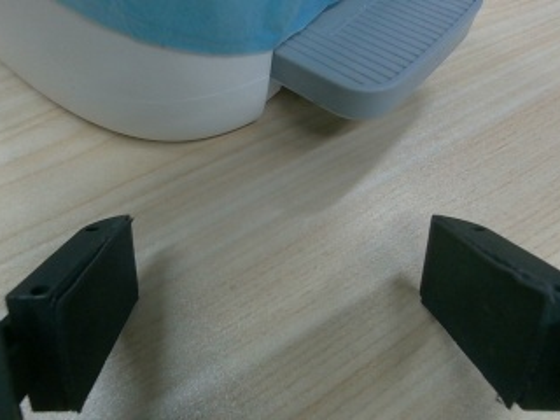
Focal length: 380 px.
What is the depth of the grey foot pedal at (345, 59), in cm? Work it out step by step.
Physical size ≈ 5.2 cm
Endpoints: (273, 59), (441, 59)
Apparent size = 441 - 273 = 168 px
Distance = focal length · physical size / apparent size = 380 · 5.2 / 168 = 11.8 cm
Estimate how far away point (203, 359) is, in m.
0.099
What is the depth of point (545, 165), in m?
0.135
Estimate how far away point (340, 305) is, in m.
0.108
